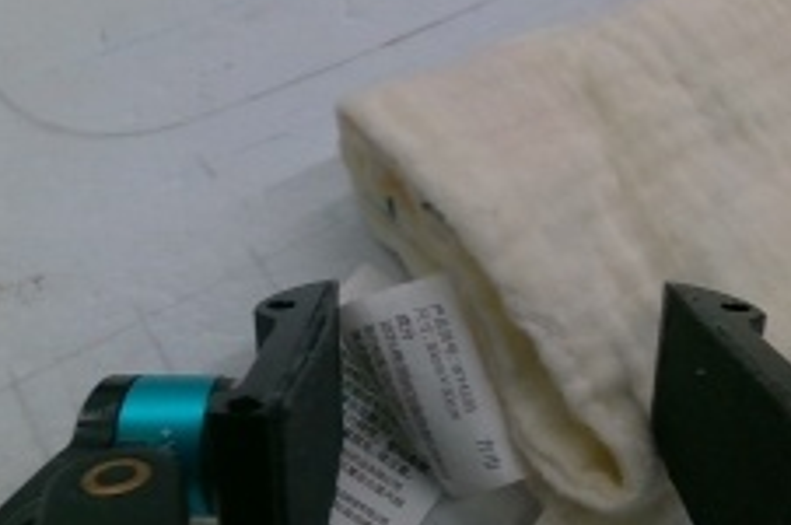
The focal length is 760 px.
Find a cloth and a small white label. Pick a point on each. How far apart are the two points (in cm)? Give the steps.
Cloth: pixel (778, 141), depth: about 12.2 cm
Small white label: pixel (404, 327), depth: about 10.3 cm
Gap in the image plane: about 6.7 cm
Depth gap = 12.2 - 10.3 = 1.9 cm
Total distance = sqrt(gap in the image plane^2 + depth gap^2) = sqrt(6.7^2 + 1.9^2) = 7.0 cm
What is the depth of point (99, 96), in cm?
13.9
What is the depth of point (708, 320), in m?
0.079
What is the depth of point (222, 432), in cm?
6.8
